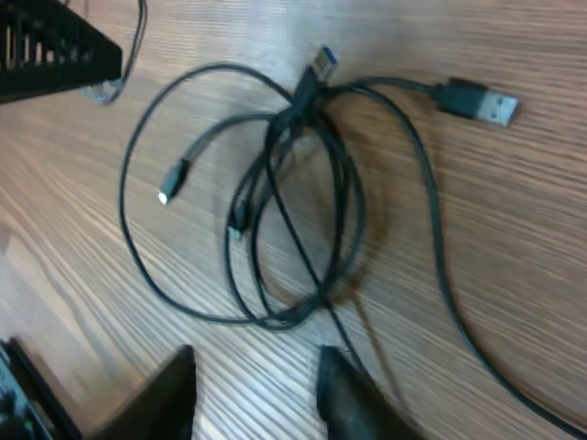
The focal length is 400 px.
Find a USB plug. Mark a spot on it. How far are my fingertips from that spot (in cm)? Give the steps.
Where the fingertips would meet: at (261, 364), depth ≈ 9.5 cm
USB plug: at (477, 100), depth ≈ 17.7 cm
Forward = object depth - fingertip depth = 17.7 - 9.5 = 8.2 cm
Right of the fingertips ≈ 9.7 cm
Down from the fingertips ≈ -8.8 cm
Distance = sqrt(forward^2 + right^2 + down^2) = sqrt(8.2^2 + 9.7^2 + (-8.8)^2) = 15.5 cm
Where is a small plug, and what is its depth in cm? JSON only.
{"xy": [166, 194], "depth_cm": 31.1}
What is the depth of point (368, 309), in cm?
21.1
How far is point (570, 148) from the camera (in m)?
0.159
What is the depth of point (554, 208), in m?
0.162
